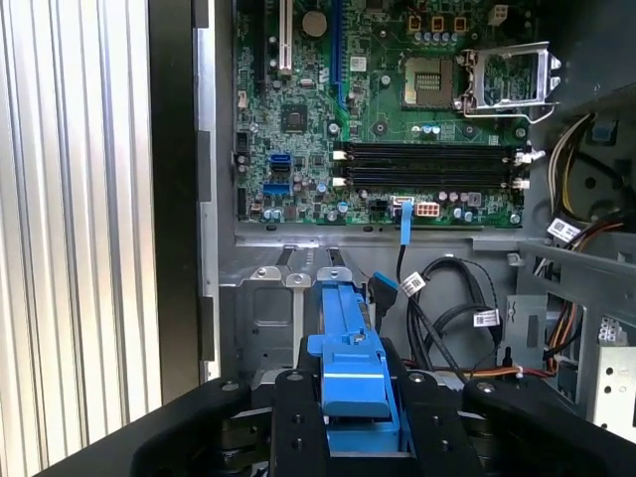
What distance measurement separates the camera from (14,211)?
0.350 m

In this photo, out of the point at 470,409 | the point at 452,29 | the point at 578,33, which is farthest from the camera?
the point at 452,29

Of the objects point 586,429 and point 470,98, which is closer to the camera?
point 586,429

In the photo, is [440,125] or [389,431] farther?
[440,125]

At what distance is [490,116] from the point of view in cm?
31.8

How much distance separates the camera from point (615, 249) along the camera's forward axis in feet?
0.949

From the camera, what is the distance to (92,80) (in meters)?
0.334

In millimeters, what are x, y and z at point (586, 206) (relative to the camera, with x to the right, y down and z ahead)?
(237, -33, 344)

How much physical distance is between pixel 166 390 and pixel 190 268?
6.0 centimetres

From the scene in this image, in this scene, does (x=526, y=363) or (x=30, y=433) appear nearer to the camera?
(x=526, y=363)

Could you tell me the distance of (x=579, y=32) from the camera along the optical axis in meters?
0.278

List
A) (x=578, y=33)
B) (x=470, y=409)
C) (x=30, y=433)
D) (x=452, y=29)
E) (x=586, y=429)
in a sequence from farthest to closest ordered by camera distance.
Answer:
(x=30, y=433) → (x=452, y=29) → (x=578, y=33) → (x=470, y=409) → (x=586, y=429)

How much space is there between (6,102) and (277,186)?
0.814 ft

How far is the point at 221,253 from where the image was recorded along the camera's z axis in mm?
192

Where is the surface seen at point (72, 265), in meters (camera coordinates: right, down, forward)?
(-0.226, 0.021, 0.356)

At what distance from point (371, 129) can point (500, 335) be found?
19.6 cm

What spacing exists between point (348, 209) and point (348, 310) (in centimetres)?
16.8

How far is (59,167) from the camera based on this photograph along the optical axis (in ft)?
1.126

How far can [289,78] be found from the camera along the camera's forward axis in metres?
0.320

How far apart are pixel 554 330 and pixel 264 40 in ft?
1.132

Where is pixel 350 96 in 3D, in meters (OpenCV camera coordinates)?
(0.026, -0.119, 0.319)

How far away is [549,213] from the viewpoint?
34.5 centimetres

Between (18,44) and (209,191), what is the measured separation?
0.292 m
